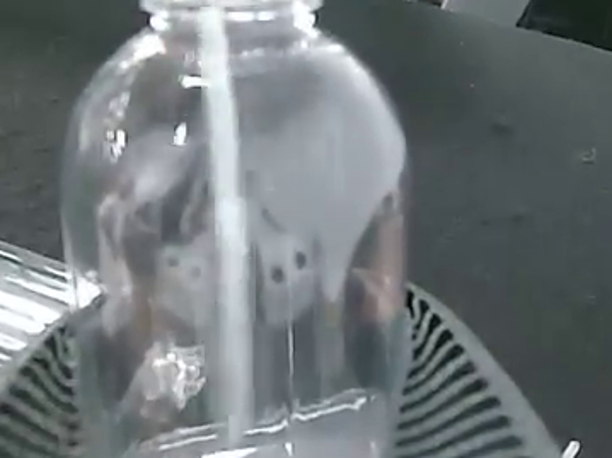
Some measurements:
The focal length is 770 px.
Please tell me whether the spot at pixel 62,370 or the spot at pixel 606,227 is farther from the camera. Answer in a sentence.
Of the spot at pixel 62,370 and the spot at pixel 606,227, the more remote from the camera is the spot at pixel 606,227.

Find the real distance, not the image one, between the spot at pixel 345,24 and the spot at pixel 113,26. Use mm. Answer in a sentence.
The estimated distance from the spot at pixel 113,26 to the spot at pixel 345,24 is 128 millimetres.

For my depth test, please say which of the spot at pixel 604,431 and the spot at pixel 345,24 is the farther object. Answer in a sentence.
From the camera's viewpoint, the farther of the spot at pixel 604,431 and the spot at pixel 345,24 is the spot at pixel 345,24.

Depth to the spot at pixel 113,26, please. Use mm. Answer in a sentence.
The spot at pixel 113,26 lies at roughly 412 millimetres from the camera.

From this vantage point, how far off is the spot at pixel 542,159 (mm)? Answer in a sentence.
Measured from the camera, the spot at pixel 542,159 is 348 millimetres away.

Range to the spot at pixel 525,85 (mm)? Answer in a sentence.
The spot at pixel 525,85 has a depth from the camera of 390 millimetres.

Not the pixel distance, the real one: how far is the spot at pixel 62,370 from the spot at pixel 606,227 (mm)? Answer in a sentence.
The distance of the spot at pixel 62,370 from the spot at pixel 606,227 is about 247 millimetres.

